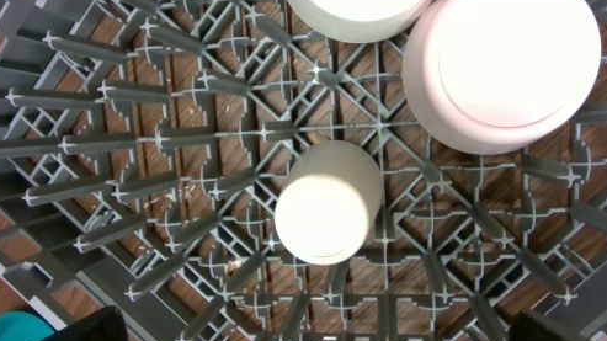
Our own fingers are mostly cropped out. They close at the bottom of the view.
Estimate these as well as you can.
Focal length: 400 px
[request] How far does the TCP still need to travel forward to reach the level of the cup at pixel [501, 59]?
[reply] 0.16 m
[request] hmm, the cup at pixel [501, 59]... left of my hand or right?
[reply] Right
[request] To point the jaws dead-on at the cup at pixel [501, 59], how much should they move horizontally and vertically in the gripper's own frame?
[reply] Right: 0.10 m and up: 0.04 m
